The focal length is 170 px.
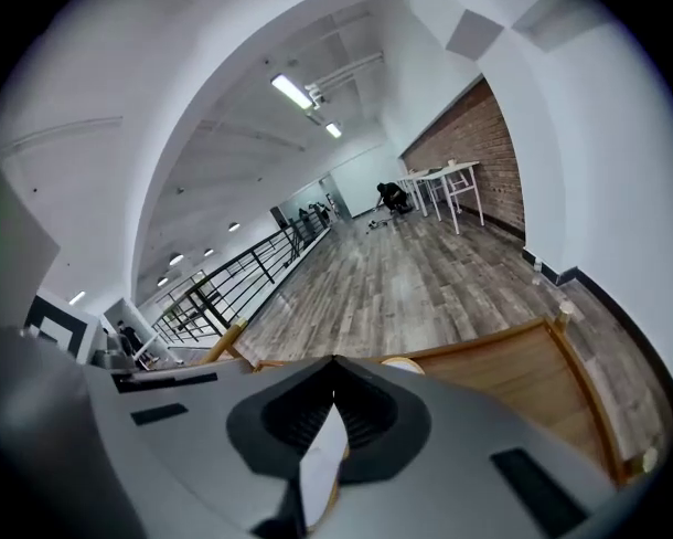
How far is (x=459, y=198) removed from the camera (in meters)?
2.220

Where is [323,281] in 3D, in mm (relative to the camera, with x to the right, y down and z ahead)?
(-192, 176, 2508)

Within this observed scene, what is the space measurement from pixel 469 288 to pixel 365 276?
1.150 m

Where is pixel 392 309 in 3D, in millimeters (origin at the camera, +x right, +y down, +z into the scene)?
(459, 329, 1310)

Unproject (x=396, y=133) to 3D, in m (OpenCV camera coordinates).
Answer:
(1.502, -3.425, 3.410)

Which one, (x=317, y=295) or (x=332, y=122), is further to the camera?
(x=332, y=122)

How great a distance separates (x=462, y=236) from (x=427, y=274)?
0.777 meters

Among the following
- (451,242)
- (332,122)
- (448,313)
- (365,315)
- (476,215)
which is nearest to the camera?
(448,313)

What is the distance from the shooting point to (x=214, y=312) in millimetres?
2109

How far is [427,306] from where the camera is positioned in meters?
1.147

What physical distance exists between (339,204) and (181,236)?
4.805m

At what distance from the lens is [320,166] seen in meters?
4.622

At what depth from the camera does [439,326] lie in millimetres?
948

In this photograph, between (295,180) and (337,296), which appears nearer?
(337,296)

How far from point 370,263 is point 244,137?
12.527 ft

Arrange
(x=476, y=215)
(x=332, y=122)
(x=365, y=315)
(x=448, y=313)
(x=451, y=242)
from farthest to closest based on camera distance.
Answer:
(x=332, y=122)
(x=476, y=215)
(x=451, y=242)
(x=365, y=315)
(x=448, y=313)

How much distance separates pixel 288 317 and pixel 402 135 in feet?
14.498

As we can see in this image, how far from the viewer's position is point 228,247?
4.476 m

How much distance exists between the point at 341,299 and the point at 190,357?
3204 mm

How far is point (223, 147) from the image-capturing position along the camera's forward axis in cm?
271.9

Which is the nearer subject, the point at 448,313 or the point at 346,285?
the point at 448,313

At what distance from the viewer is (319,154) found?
4.460 meters

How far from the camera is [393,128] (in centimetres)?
345.9
